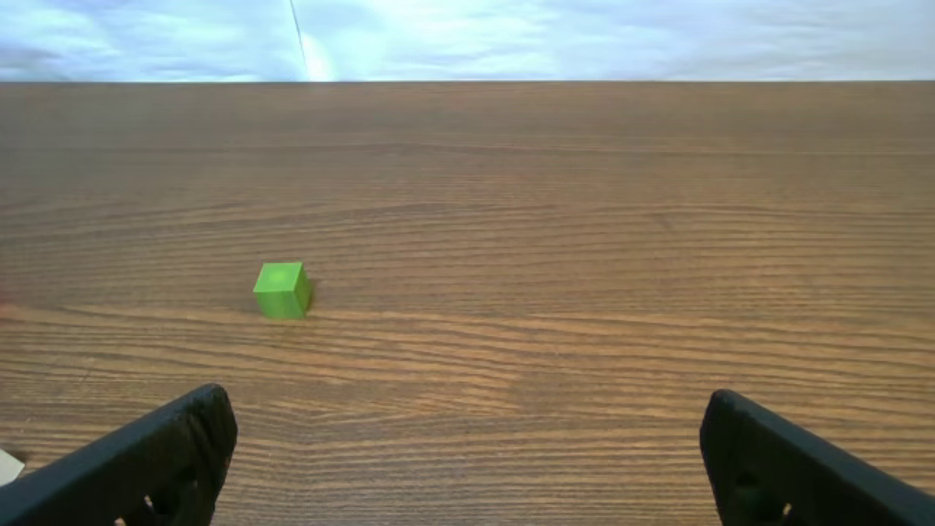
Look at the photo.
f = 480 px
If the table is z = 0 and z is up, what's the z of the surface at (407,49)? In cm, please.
3.8 centimeters

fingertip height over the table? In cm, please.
15.0 centimeters

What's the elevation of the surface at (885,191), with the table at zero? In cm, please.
0.0 centimeters

